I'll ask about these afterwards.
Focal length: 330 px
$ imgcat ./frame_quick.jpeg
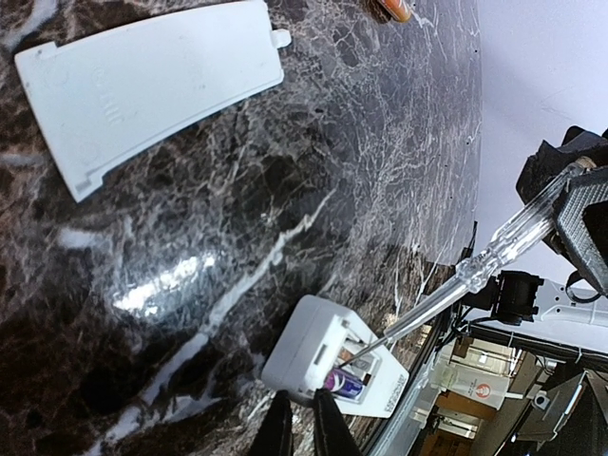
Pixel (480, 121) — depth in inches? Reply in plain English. Approximately 19.5 in.
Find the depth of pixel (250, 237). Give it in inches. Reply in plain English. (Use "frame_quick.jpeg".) The depth is 3.4 in.
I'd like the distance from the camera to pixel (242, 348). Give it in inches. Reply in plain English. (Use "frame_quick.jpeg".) It's 3.6 in away.
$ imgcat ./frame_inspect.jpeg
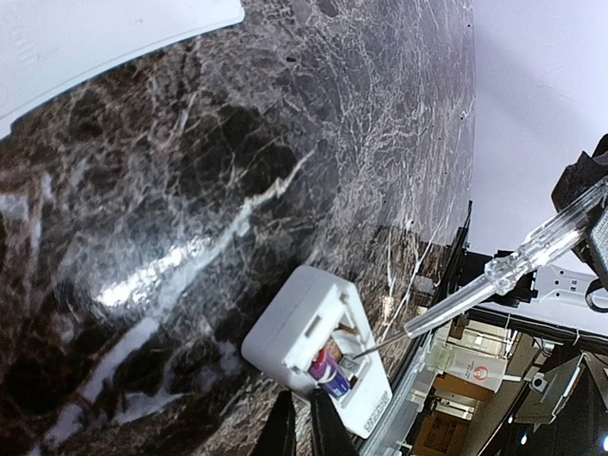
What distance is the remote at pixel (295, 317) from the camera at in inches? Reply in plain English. About 3.4 in from the camera.
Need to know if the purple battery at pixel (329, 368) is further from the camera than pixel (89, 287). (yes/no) yes
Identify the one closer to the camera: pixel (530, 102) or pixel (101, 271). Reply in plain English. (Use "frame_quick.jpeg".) The nearer one is pixel (101, 271).
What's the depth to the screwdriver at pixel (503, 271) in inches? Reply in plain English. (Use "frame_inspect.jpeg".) Somewhere near 3.8 in.
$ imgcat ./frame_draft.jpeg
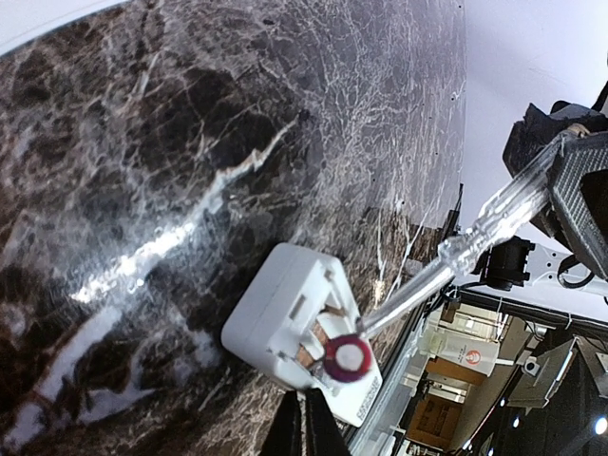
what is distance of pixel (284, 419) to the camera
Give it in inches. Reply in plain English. Close to 2.9 in.
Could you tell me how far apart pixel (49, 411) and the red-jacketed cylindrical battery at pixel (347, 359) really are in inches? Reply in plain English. They're about 3.1 in apart.
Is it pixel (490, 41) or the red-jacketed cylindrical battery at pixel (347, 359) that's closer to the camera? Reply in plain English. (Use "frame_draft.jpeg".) the red-jacketed cylindrical battery at pixel (347, 359)
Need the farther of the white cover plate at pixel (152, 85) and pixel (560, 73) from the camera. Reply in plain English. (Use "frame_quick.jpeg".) The farther one is pixel (560, 73).
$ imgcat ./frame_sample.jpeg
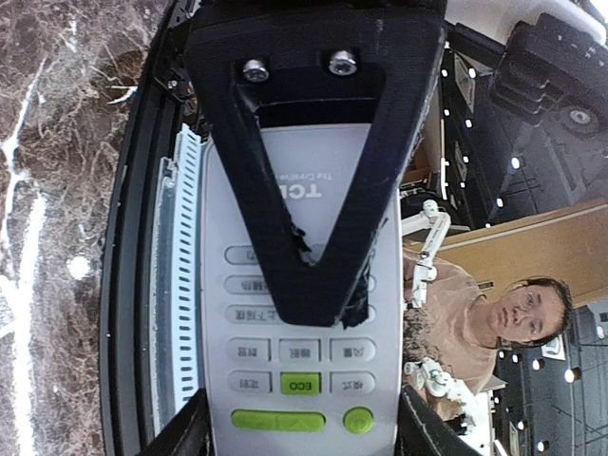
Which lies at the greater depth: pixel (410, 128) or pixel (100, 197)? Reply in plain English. Pixel (100, 197) is deeper.
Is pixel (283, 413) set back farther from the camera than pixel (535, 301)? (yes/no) no
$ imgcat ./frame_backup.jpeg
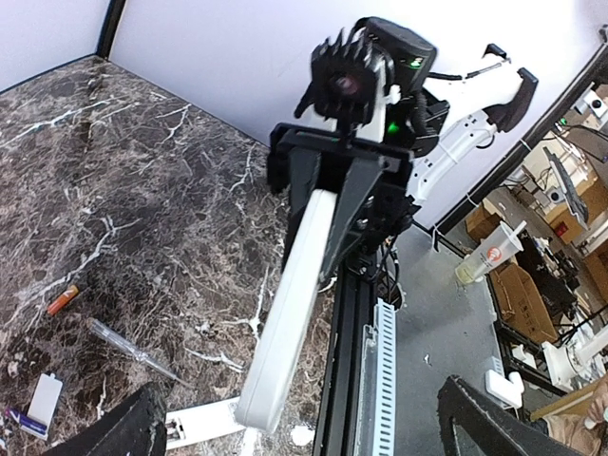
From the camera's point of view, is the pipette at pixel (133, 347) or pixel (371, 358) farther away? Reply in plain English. Pixel (371, 358) lies farther out.
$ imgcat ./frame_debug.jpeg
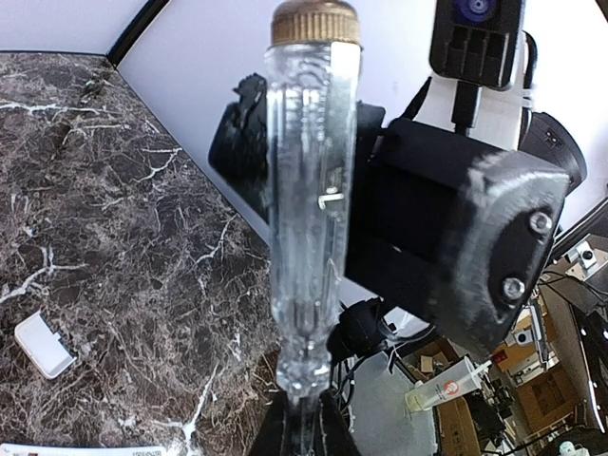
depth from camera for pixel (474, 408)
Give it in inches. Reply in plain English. It's 101.1 in away.
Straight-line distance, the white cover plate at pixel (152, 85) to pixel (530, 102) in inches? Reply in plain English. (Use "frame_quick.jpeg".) They're about 27.0 in apart.
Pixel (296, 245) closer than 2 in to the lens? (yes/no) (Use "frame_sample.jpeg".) no
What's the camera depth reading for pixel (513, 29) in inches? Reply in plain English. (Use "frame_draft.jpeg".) About 17.0 in.
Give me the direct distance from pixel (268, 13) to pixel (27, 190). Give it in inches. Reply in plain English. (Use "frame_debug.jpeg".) It comes to 21.4 in.
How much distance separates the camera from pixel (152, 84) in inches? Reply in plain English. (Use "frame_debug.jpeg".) It's 25.8 in away.
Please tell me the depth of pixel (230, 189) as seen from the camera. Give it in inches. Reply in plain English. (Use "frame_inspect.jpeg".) Approximately 3.0 in.
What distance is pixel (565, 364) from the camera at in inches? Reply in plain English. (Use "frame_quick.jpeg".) Maybe 23.4 in.
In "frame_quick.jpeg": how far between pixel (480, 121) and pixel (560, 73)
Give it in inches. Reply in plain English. It comes to 8.7 in.
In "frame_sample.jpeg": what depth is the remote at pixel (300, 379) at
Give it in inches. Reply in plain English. Approximately 3.1 in.
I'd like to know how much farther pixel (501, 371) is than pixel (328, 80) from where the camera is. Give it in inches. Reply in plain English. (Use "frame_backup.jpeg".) 17.6 in behind.
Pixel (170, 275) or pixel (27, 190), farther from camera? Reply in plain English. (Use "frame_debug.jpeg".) I think pixel (170, 275).
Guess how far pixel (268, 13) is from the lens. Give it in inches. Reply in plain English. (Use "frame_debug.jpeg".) Estimated at 22.1 in.
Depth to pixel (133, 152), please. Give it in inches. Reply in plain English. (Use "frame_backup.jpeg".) About 18.8 in from the camera.
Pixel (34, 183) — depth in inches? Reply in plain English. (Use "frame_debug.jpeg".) The depth is 11.6 in.
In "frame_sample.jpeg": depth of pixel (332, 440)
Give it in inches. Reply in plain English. Around 3.1 in.
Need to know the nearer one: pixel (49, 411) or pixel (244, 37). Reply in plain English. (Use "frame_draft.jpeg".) Pixel (49, 411).
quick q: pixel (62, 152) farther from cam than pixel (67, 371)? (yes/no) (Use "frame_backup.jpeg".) yes
